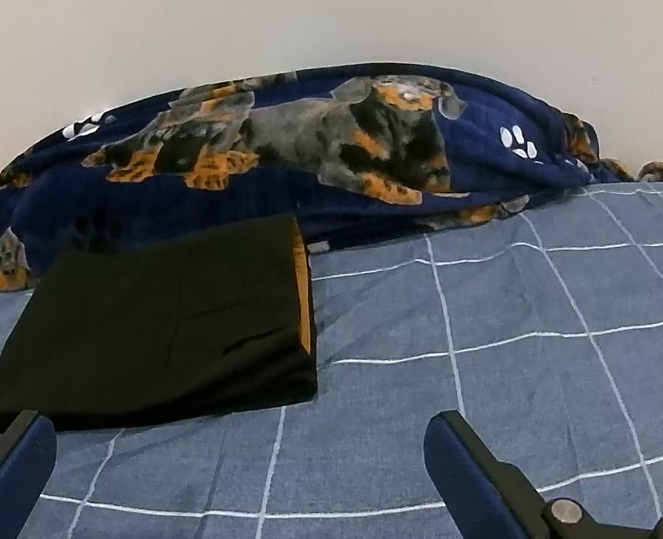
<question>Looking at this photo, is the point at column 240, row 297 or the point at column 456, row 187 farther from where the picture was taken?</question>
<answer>point at column 456, row 187</answer>
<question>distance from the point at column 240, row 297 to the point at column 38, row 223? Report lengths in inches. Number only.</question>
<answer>12.1</answer>
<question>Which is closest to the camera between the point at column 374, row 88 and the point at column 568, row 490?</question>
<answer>point at column 568, row 490</answer>
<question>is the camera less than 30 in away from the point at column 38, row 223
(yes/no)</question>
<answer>yes</answer>
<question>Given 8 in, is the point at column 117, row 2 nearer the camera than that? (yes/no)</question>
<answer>no</answer>
